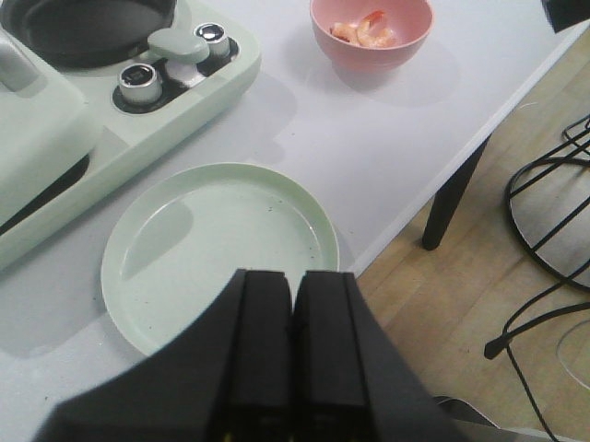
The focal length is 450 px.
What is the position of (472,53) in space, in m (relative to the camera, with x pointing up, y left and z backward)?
(0.178, -0.214, -0.551)

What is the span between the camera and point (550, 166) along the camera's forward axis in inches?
60.78

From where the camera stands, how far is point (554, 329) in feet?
4.008

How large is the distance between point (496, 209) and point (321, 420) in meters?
1.515

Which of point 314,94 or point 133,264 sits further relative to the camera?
point 314,94

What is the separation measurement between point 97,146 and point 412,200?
0.279 meters

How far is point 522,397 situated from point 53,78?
4.005 ft

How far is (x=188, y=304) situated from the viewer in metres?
0.351

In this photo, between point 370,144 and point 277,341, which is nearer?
point 277,341

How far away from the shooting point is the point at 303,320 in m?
0.093

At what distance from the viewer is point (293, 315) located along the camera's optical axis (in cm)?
10.5

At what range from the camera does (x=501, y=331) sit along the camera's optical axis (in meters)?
1.216

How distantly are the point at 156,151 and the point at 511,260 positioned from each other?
4.037ft

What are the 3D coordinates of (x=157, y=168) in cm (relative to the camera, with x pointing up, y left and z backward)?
(3.0, 13.2, -43.1)

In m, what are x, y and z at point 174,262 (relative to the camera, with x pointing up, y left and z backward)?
(-0.051, 0.099, -0.371)

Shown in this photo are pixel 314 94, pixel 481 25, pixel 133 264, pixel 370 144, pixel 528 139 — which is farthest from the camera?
pixel 528 139

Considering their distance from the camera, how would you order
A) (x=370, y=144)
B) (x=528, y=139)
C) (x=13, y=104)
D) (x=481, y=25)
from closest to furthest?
1. (x=13, y=104)
2. (x=370, y=144)
3. (x=481, y=25)
4. (x=528, y=139)

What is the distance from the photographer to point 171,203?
15.80 inches

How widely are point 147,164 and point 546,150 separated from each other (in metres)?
1.573

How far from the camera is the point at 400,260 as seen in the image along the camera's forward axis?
1326mm

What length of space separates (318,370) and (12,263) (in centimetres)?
37.5

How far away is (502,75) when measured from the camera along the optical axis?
0.529 meters

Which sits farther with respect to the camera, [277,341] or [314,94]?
[314,94]
